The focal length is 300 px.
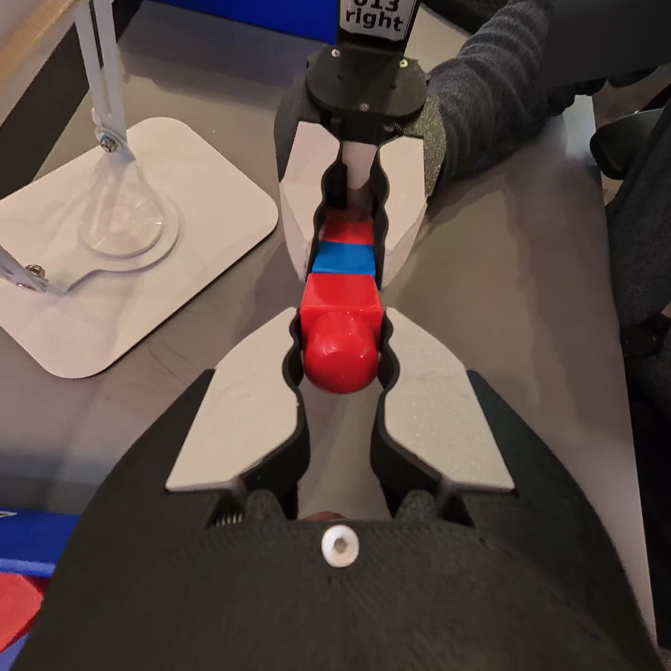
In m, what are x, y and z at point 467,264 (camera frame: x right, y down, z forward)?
(0.136, -0.072, 0.303)

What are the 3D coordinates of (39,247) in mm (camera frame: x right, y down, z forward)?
(-238, -70, 248)

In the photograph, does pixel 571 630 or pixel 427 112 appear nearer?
pixel 571 630

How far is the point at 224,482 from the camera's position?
0.062m

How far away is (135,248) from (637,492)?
48.0cm

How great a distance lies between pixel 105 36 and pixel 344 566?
11.78 inches

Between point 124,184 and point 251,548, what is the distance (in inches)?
12.74

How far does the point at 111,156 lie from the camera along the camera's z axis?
27.2cm

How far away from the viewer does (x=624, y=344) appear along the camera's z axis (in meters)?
0.295

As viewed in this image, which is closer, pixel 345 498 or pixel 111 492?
pixel 111 492

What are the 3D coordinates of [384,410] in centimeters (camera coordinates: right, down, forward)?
(1.3, 2.0, 7.8)

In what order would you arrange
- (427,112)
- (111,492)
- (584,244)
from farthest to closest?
(584,244), (427,112), (111,492)

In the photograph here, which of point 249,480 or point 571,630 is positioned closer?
point 571,630

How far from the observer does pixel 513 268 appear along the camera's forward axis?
31.0 cm

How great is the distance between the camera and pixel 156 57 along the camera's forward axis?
12.79 inches

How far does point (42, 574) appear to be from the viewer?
11.4 cm

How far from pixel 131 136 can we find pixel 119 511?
1.160ft

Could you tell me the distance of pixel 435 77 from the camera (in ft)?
0.943

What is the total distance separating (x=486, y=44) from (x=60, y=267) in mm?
420

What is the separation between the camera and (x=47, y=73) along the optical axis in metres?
0.301

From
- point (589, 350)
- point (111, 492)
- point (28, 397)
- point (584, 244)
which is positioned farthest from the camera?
point (584, 244)

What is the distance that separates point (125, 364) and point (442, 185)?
335mm

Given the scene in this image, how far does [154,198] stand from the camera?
27.0cm
